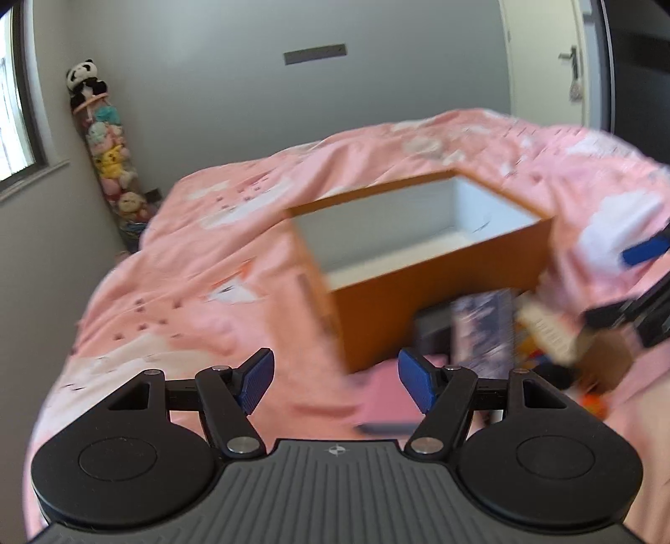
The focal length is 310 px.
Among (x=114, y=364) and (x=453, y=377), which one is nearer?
(x=453, y=377)

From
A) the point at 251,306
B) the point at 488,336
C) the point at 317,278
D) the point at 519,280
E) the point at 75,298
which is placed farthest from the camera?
the point at 75,298

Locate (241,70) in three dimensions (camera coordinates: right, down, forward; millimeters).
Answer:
(-616, -1371, 1639)

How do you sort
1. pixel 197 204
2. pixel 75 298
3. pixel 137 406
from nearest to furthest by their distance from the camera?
pixel 137 406 < pixel 197 204 < pixel 75 298

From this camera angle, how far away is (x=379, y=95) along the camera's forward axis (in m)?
1.933

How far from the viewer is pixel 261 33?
4.994ft

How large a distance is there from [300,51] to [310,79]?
0.219 meters

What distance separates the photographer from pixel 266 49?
159.9cm

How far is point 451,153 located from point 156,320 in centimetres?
84.7

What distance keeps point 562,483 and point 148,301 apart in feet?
1.685

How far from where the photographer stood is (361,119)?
2.008 m

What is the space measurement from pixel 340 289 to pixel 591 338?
253mm

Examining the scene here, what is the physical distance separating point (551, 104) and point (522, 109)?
0.362m

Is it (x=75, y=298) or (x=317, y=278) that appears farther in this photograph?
(x=75, y=298)

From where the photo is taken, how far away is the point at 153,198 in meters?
1.941

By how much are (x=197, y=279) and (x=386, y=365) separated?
13.01 inches

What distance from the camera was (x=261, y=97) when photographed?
1.775 meters

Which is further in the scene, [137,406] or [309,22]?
[309,22]

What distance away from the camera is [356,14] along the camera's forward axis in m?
1.554

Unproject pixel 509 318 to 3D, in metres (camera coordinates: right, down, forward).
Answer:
(0.143, 0.031, 0.228)

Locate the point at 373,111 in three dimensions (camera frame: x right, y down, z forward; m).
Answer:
(0.268, -1.208, 1.989)

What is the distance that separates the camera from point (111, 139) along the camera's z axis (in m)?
1.447

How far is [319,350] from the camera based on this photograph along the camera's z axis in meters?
0.355
